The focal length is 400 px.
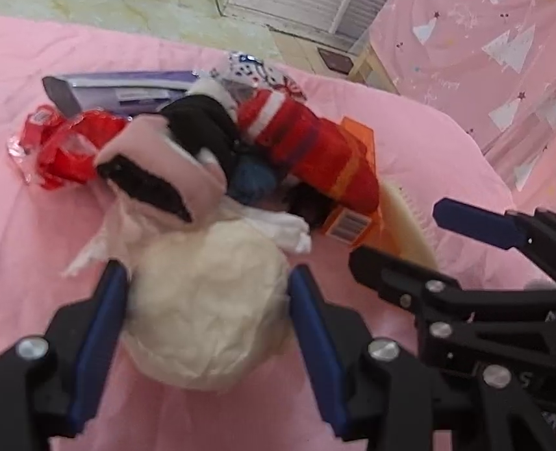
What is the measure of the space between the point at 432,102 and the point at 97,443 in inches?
69.12

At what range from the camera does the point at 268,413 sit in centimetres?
13.6

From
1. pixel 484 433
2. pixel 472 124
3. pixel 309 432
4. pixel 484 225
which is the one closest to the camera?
pixel 484 433

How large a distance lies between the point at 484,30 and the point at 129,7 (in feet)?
5.958

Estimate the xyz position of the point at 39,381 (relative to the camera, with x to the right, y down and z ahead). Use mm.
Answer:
(-45, 33, 64)

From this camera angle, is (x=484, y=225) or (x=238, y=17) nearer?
(x=484, y=225)

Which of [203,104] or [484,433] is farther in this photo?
[203,104]

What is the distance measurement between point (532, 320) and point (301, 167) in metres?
0.117

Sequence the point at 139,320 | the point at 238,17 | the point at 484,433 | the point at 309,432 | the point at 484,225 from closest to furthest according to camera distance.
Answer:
the point at 484,433, the point at 139,320, the point at 309,432, the point at 484,225, the point at 238,17

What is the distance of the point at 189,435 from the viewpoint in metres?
0.118

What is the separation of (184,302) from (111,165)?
0.150ft

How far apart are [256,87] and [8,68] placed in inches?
6.08

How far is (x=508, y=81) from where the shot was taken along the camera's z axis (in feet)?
4.199

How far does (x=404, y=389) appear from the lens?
0.232ft

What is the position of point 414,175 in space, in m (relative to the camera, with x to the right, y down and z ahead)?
(0.105, -0.035, 0.291)

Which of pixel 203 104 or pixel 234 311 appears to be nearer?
pixel 234 311

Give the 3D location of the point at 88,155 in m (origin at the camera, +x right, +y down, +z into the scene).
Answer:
(-0.071, -0.026, 0.137)

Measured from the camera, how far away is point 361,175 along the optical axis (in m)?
0.184

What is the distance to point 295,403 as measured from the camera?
14.4cm

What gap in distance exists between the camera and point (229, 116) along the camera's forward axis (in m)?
0.159

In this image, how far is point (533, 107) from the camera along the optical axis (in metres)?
1.195

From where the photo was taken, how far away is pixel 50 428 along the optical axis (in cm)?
5.9

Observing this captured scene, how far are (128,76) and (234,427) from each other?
18.7cm
